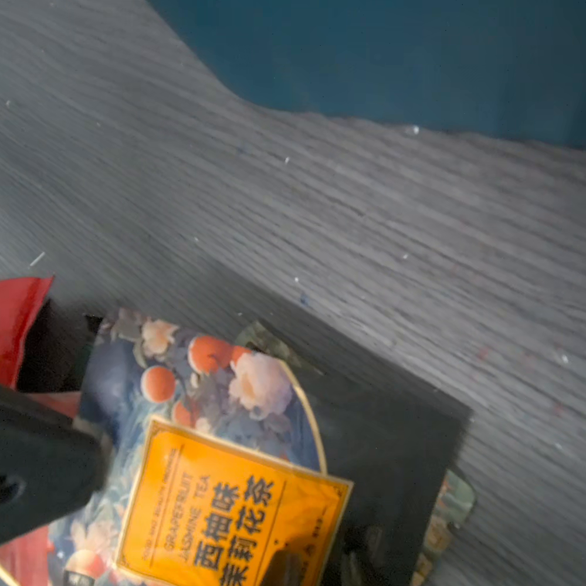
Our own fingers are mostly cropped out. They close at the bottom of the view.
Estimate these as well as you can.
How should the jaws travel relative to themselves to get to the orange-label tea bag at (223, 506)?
Left by 1.0 inches, up by 0.7 inches, forward by 0.0 inches
